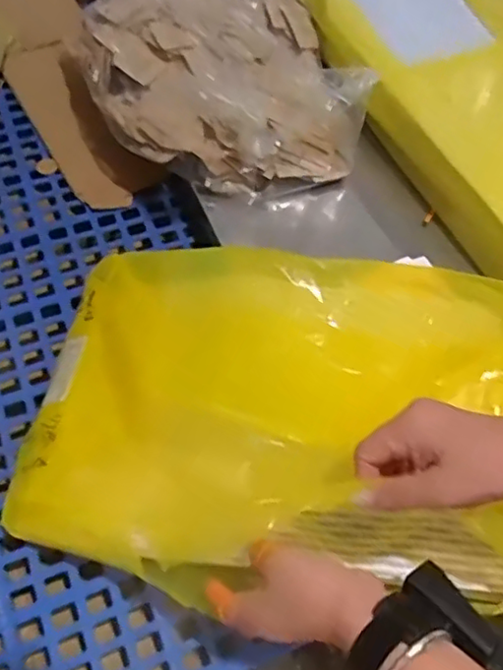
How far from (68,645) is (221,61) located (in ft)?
2.185

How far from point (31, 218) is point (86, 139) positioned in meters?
0.146

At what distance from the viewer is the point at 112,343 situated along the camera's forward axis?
61.5cm

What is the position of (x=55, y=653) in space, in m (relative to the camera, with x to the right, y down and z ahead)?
(-0.178, 0.290, 0.575)

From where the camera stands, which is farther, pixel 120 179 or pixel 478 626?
pixel 120 179

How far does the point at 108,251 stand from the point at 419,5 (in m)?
0.584

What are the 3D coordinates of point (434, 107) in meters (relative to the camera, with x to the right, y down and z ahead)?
(0.226, -0.281, 0.758)

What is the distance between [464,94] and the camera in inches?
29.41

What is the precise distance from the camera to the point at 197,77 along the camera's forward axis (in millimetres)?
756

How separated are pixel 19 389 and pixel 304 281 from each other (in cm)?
33.7

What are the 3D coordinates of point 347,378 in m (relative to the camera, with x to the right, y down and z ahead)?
(0.091, 0.041, 0.587)

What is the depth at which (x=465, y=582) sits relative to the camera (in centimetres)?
50.2

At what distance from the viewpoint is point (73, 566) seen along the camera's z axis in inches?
23.97

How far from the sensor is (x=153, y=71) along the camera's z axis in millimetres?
750

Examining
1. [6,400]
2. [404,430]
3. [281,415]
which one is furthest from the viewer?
[6,400]

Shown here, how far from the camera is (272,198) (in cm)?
78.7

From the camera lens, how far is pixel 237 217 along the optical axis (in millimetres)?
766

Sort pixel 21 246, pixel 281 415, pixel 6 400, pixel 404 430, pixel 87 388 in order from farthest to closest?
pixel 21 246 → pixel 6 400 → pixel 87 388 → pixel 281 415 → pixel 404 430

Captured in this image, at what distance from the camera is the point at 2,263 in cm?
77.3

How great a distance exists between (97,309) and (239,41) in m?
0.390

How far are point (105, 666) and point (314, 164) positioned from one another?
59.2cm
